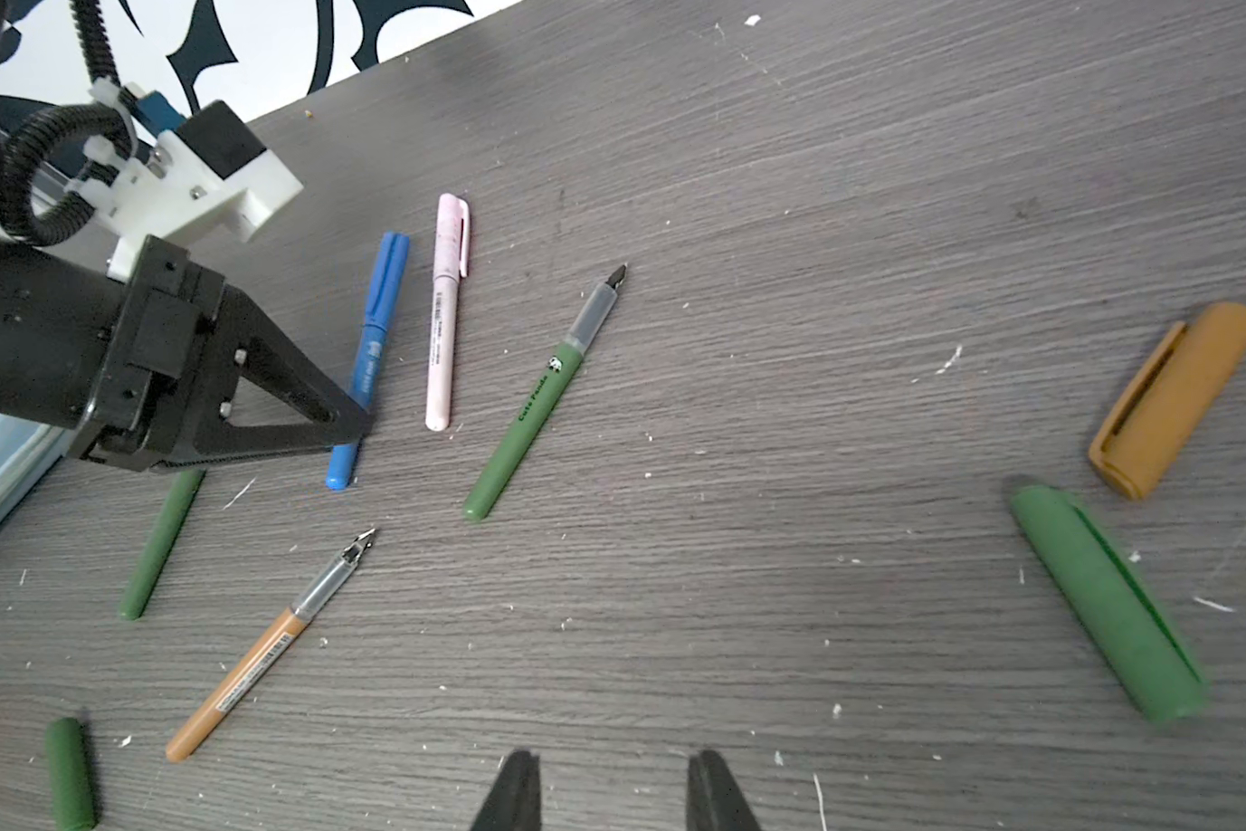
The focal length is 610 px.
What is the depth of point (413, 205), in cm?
38.2
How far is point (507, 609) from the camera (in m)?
0.235
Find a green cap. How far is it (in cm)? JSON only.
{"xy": [1117, 608], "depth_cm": 15.2}
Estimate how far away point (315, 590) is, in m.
0.269
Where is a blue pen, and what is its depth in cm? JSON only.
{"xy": [393, 253], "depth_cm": 35.1}
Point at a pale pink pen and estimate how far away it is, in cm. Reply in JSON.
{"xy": [452, 212], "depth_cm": 34.0}
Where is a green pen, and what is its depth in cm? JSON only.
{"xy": [567, 355], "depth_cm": 26.3}
